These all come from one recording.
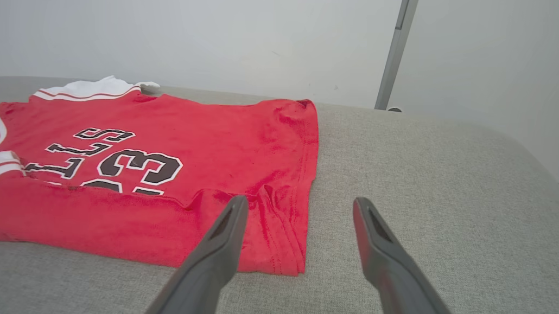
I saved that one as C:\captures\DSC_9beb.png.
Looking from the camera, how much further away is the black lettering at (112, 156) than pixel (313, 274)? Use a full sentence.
Depth-wise, the black lettering at (112, 156) exceeds pixel (313, 274) by 8.9 centimeters.

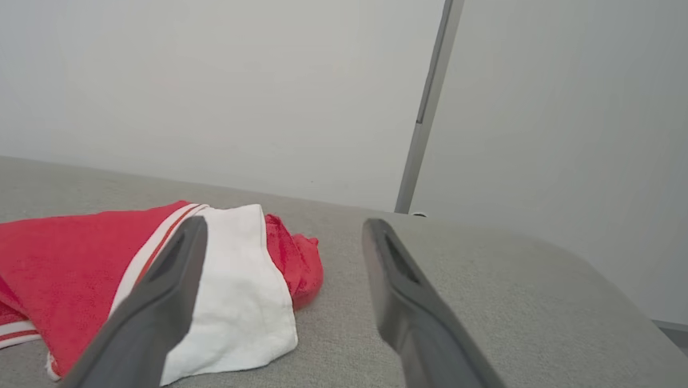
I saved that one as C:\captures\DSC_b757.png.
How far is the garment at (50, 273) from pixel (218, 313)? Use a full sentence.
The straight-line distance between the garment at (50, 273) and pixel (218, 313) is 11.4 centimeters.

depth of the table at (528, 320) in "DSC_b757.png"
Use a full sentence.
Seen from the camera, the table at (528, 320) in "DSC_b757.png" lies at a depth of 39.5 centimeters.

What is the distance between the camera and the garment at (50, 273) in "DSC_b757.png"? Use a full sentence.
The camera depth at the garment at (50, 273) in "DSC_b757.png" is 23.6 centimeters.

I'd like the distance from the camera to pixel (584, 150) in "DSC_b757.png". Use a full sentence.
Looking through the camera, pixel (584, 150) in "DSC_b757.png" is about 82.5 centimeters away.

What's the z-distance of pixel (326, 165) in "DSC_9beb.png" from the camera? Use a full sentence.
The distance from the camera to pixel (326, 165) in "DSC_9beb.png" is 31.1 centimeters.

